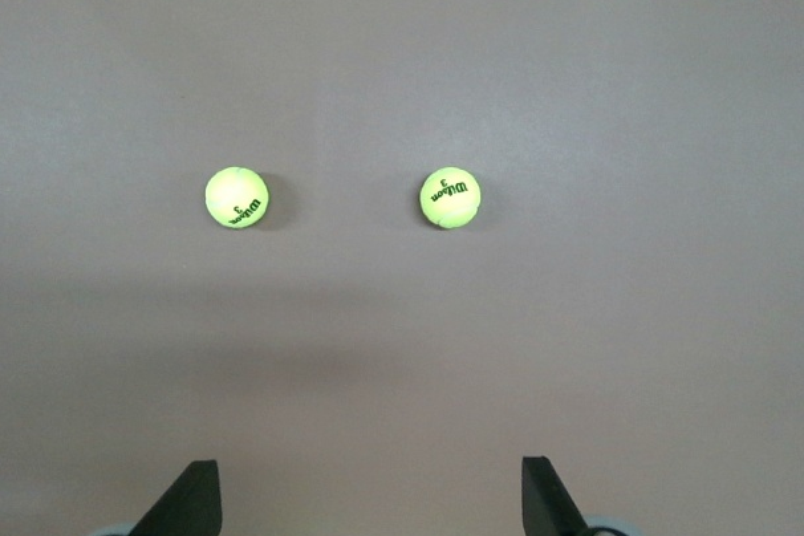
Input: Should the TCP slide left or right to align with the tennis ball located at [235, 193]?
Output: Left.
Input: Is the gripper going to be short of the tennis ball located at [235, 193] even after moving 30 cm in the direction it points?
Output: Yes.
